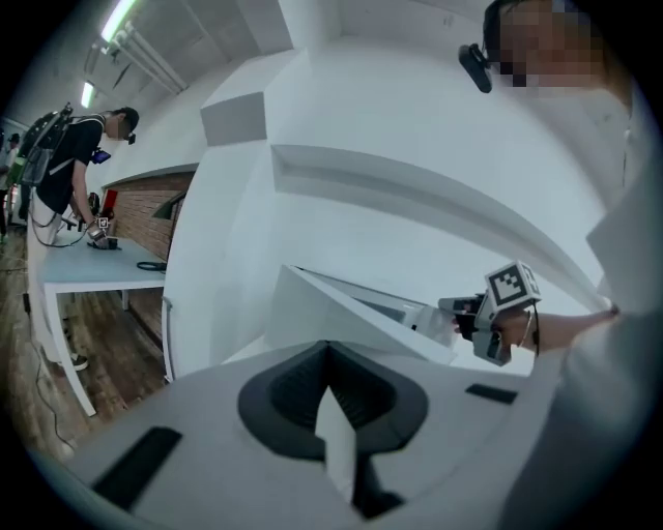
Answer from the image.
Point (x=249, y=287) vs point (x=346, y=159): is the first one farther from the camera?

yes

From the camera, how far is point (x=371, y=223)?

~650 millimeters

How far back from the lens is point (x=285, y=125)?

~542 millimeters

For this image, determine the depth of point (x=196, y=335).

~514 millimeters

Has point (x=352, y=246) got more than 1000 millimeters of space between it and the camera?

no

what is distance between point (x=285, y=125) and point (x=249, y=287)

~767 millimeters

What's the camera depth reading for point (x=375, y=203)?

~652 millimeters

